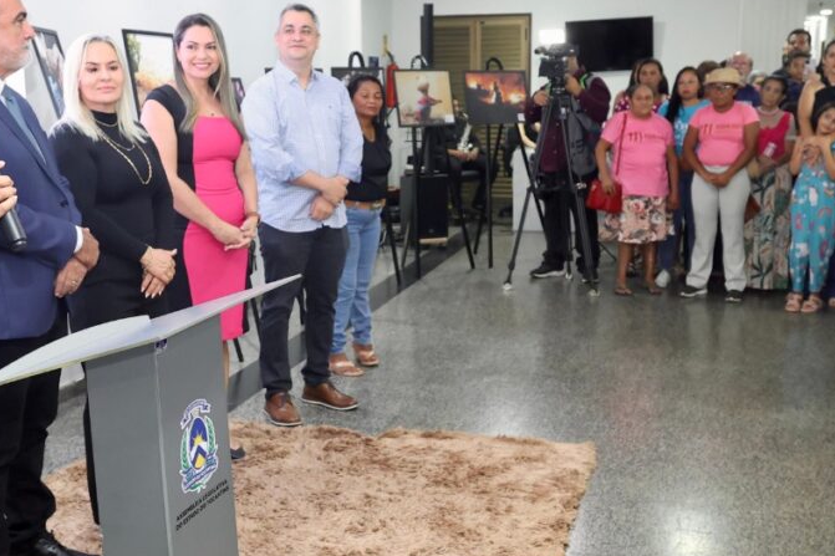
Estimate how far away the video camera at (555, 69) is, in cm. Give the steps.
Edge pixels: (547, 45), (547, 95)
Actual size ≈ 33.0 cm
Size in pixels = 95 - 45 = 50 px
Focal length ≈ 960 px
Distance from the camera = focal length · actual size / size in pixels = 960 · 33.0 / 50 = 633.6 cm
